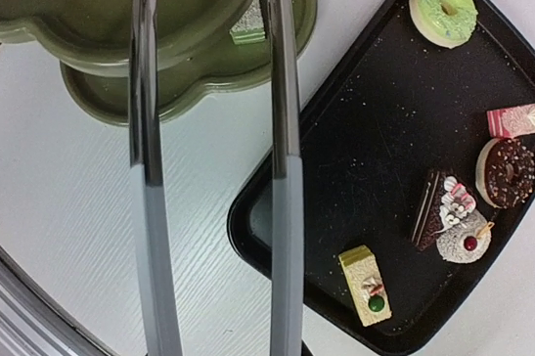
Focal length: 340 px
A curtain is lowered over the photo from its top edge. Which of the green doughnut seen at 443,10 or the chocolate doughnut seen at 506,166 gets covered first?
the green doughnut

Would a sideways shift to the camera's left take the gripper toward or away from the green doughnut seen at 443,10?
away from

